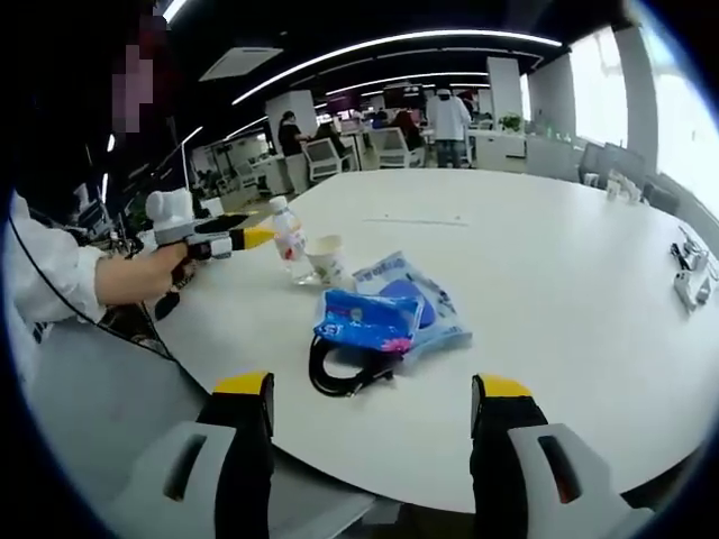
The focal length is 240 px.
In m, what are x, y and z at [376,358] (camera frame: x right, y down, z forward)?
(0.009, 0.110, 0.294)

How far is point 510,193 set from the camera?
0.68m

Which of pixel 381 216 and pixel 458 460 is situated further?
pixel 381 216

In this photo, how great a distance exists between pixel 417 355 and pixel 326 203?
715 millimetres

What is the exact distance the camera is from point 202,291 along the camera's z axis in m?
0.52

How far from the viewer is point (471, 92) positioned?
12.659 feet

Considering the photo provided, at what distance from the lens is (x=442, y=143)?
96.35 inches

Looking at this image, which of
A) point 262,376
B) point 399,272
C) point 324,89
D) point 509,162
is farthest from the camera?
point 324,89

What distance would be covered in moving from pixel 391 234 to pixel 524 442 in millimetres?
543

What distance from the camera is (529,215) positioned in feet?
1.80

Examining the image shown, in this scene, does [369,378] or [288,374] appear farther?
[288,374]

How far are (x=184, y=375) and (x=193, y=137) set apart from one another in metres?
6.31

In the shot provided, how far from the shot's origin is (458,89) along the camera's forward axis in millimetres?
3920

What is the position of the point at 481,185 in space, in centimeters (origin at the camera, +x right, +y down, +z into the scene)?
(41.2, -32.6, 76.7)

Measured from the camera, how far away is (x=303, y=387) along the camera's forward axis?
281 mm

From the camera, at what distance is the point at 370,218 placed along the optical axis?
2.179 ft

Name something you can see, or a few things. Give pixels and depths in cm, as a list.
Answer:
- table (539, 257): 40.1 cm
- packets (389, 309): 30.8 cm

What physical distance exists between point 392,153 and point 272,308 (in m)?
2.73
